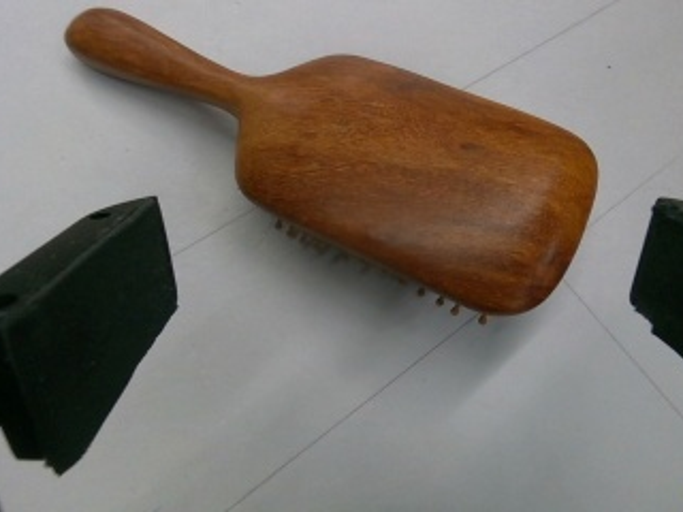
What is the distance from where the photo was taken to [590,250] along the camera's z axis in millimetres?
204

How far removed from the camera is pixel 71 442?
69 millimetres

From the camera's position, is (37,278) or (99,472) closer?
(37,278)

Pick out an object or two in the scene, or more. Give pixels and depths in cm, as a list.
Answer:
- hairbrush (402, 173): 16.0 cm

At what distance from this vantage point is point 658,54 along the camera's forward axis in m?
0.25

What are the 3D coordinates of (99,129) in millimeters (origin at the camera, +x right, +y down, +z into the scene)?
(-109, -57, 216)

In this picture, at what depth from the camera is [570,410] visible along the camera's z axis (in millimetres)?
179

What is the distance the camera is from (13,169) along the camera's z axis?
8.16 inches

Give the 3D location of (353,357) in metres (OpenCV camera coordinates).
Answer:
(0.005, 0.040, 0.184)

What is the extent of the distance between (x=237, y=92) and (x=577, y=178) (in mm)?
134

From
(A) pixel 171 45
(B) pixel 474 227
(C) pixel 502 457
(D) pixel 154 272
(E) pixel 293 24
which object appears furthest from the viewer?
(E) pixel 293 24

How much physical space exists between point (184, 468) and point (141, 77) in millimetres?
163

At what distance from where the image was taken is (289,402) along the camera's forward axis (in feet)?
0.58

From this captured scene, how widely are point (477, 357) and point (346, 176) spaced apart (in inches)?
3.56

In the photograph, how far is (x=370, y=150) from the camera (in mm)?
165

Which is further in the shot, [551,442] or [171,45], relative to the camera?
[171,45]

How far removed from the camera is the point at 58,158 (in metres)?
0.21

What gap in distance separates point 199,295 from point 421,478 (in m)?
0.11
